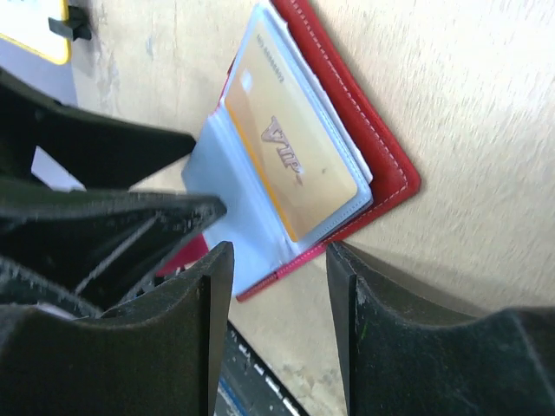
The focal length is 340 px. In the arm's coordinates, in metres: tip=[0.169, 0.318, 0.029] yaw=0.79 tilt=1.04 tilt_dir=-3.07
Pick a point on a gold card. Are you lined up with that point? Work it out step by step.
Gold card: at (303, 172)
Going straight down, the gripper lands at: (301, 242)
Offset right in the picture ≈ 0.005 m
Offset up in the picture ≈ 0.033 m
Picture right, in the arm's axes = (cos(yaw), sin(yaw)) = (cos(0.79), sin(0.79)) = (0.704, 0.710)
Picture up, in the arm's axes = (-sin(yaw), cos(yaw)) = (-0.710, 0.704)
Move = offset right * picture right + offset up * picture up = 0.005 * (0.704, 0.710) + 0.033 * (-0.710, 0.704) = (-0.020, 0.027) m
Goal = tip + move = (0.169, 0.318) + (-0.020, 0.027) = (0.149, 0.345) m
Length of the move = sqrt((-0.020)^2 + 0.027^2) = 0.034 m
Lined up (within 0.02 m)? 0.034 >= 0.02, so no
